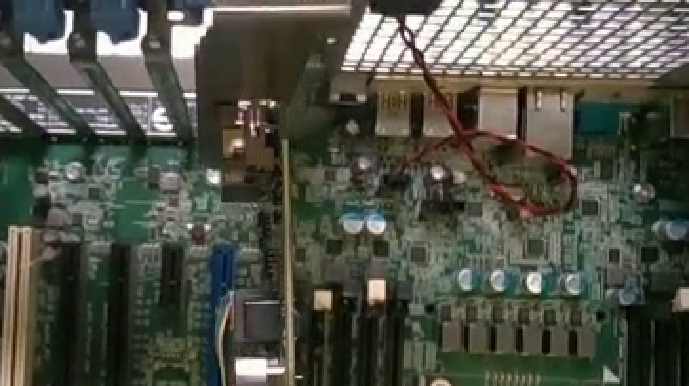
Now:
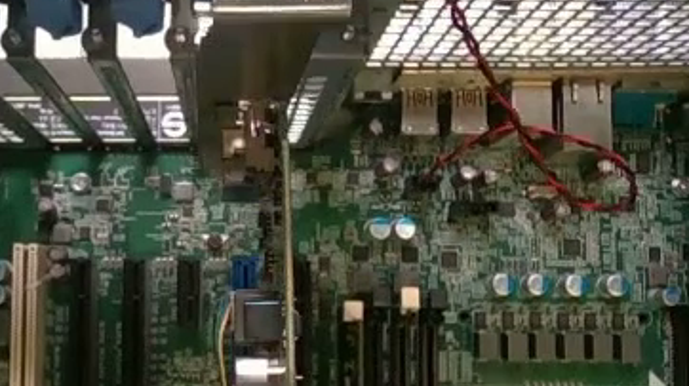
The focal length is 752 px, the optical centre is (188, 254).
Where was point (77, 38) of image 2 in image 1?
[61, 43]
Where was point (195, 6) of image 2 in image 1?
[169, 16]
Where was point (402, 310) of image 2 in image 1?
[370, 301]
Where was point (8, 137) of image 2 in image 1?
[7, 127]
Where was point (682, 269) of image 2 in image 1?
[640, 270]
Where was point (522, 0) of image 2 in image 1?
[475, 16]
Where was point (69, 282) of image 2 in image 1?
[60, 264]
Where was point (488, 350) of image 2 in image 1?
[450, 341]
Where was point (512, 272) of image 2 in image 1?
[477, 269]
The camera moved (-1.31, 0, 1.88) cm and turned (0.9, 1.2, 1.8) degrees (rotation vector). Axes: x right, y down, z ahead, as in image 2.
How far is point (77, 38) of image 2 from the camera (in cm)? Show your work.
Same point in image 1: (61, 43)
Lens distortion: small
Corrected for the turn = (61, 43) rotated by (-0.9, -1.2, -1.8) degrees = (39, 59)
Disparity in x = 39 - 77 = -38 px
Pixels from centre = 39 - 188 = -149 px
Depth = (focal length · move right - pixels from centre · move ahead) / disparity = (752 · (-1.31) - (-149) · 1.88) / (-38) = (-985.12 - (-280.12)) / (-38) = -705 / (-38) = 18.6 cm
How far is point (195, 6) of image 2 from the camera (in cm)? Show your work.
Same point in image 1: (169, 16)
Lens distortion: small
Corrected for the turn = (169, 16) rotated by (-0.9, -1.2, -1.8) degrees = (146, 30)
Disparity in x = 146 - 195 = -49 px
Pixels from centre = 146 - 188 = -42 px
Depth = (focal length · move right - pixels from centre · move ahead) / disparity = (752 · (-1.31) - (-42) · 1.88) / (-49) = (-985.12 - (-78.96)) / (-49) = -906.16 / (-49) = 18.5 cm
